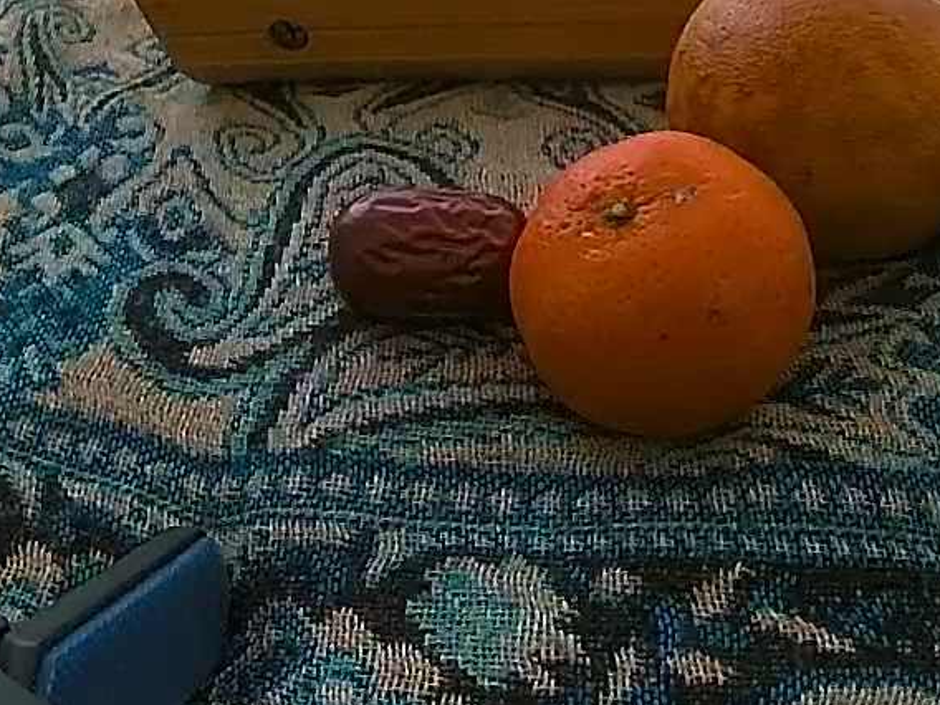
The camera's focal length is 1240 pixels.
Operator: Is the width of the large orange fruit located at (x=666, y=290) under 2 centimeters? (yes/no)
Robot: No.
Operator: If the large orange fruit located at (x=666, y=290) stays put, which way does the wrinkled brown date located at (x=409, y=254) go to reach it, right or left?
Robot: Right.
